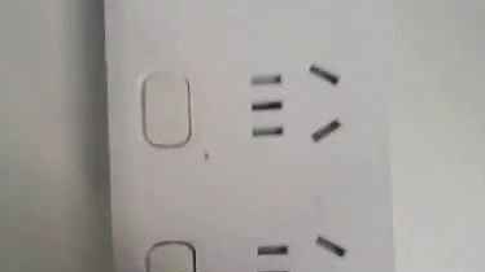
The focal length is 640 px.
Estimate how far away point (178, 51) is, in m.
0.157
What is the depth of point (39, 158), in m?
0.194
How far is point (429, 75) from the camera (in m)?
0.182
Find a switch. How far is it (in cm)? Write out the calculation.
Pixel: (166, 112)
Opposite edges: (166, 73), (166, 148)
Size in the image = 148 - 73 = 75 px
True size: about 1.8 cm
Depth = focal length * true size / size in the image = 640 * 1.8 / 75 = 15.4 cm
